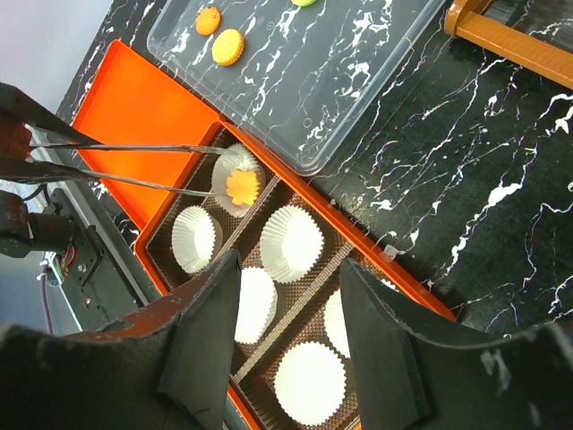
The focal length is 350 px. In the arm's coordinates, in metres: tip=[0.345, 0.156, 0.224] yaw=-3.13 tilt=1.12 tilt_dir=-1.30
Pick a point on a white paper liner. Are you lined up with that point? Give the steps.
White paper liner: pixel (311, 378)
Where the gripper would land, going straight down: (394, 275)
Offset right in the image: about -0.077 m
Offset up in the image: about -0.095 m
Image right, in the arm's axes = (cos(yaw), sin(yaw)) = (cos(-3.13), sin(-3.13)) = (-1.000, -0.012)
Image up, in the arm's axes = (-sin(yaw), cos(yaw)) = (0.012, -1.000)
Move = offset right * image right + offset up * image up = -0.077 * (-1.000, -0.012) + (-0.095) * (0.012, -1.000) = (0.076, 0.096) m
Goal = tip + move = (0.345, 0.156) + (0.076, 0.096) = (0.421, 0.252) m
Distance to move = sqrt(0.076^2 + 0.096^2) = 0.122 m
Lined up (within 0.02 m)? 0.122 >= 0.02, so no
